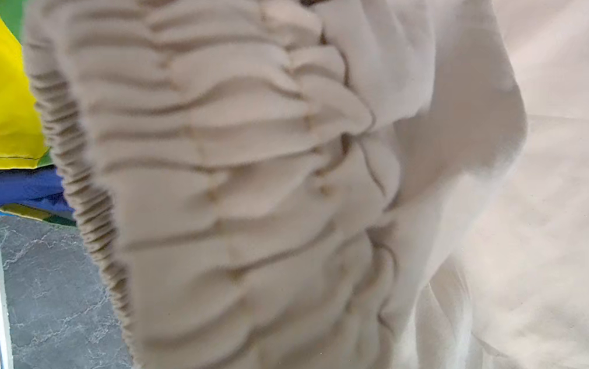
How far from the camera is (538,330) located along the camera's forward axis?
11.68 inches

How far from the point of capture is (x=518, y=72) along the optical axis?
0.860ft

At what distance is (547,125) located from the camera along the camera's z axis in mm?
268

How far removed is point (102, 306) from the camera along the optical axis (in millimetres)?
344

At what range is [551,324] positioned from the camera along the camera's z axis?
0.295 metres

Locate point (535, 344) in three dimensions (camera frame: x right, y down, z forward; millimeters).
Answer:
(171, 104, 299)

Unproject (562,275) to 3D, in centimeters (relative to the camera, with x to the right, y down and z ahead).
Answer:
(18.6, 5.7, 28.7)

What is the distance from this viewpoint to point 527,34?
257 millimetres

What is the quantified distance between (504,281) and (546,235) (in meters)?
0.042

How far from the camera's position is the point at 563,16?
252mm

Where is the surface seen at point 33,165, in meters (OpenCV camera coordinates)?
(-0.162, -0.012, 0.238)

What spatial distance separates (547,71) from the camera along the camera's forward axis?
26.0 centimetres

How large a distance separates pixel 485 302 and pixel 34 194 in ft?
1.028

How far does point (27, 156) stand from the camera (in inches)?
9.44
